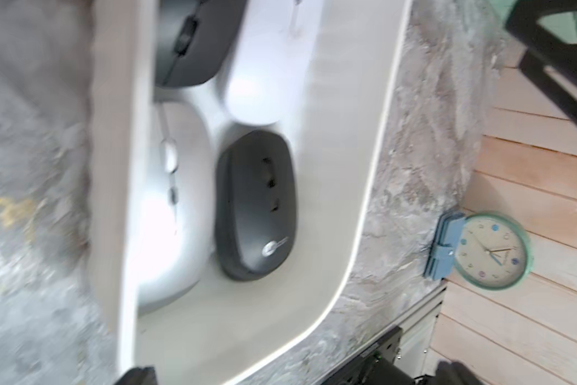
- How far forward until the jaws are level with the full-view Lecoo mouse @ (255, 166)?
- 13.7 cm
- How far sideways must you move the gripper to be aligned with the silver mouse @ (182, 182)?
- left: 5.5 cm
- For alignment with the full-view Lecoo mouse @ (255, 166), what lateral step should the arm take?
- left: 2.4 cm
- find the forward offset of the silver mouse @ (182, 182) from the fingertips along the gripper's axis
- 9.6 cm
